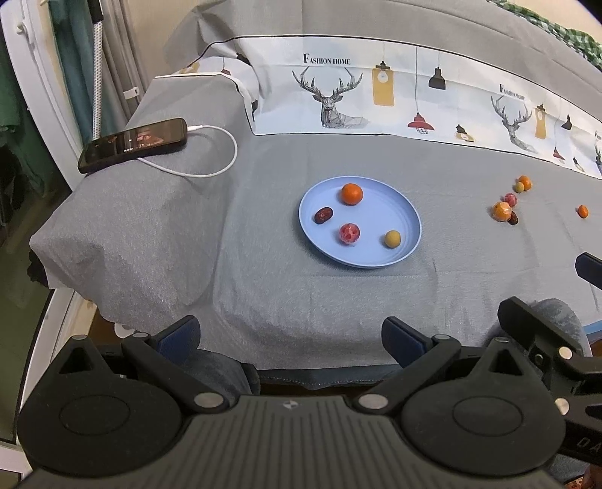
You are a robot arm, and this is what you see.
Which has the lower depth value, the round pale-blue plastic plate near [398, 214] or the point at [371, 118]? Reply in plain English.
Closer: the round pale-blue plastic plate near [398, 214]

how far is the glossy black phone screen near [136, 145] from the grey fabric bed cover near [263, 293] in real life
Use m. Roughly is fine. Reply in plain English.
approx 0.27 m

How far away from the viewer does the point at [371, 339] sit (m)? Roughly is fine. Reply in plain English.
Roughly 0.34 m.

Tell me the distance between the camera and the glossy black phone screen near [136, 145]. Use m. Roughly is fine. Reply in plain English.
Depth: 0.32 m.

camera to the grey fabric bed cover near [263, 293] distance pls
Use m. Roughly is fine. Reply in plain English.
The camera is 0.38 m from the grey fabric bed cover near [263, 293].

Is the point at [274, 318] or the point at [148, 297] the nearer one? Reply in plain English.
The point at [148, 297], it seems.

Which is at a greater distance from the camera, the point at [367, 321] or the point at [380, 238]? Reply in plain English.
The point at [380, 238] is the farther one.

